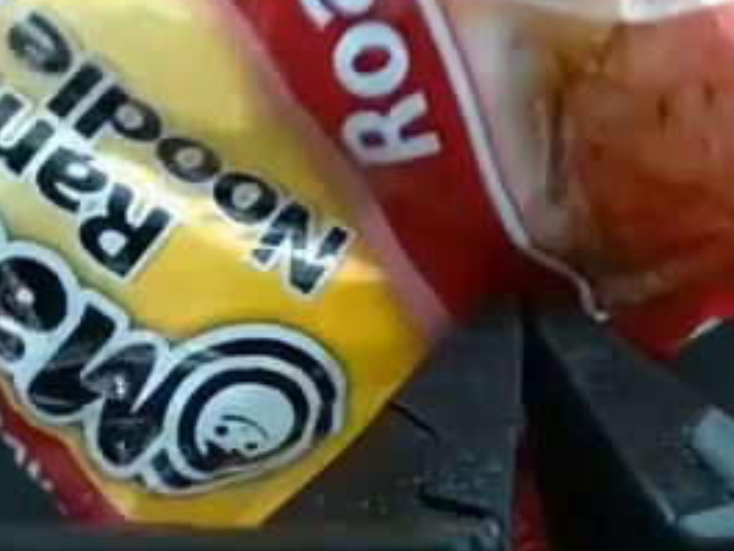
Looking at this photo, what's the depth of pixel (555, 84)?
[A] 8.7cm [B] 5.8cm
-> A
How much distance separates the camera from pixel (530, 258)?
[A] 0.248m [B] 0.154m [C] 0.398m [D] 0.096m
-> D
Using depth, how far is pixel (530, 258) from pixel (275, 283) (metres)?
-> 0.027m.
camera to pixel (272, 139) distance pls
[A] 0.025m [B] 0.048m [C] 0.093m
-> C
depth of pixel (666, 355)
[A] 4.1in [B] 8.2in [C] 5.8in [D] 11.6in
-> A
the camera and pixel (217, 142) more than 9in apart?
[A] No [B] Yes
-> A
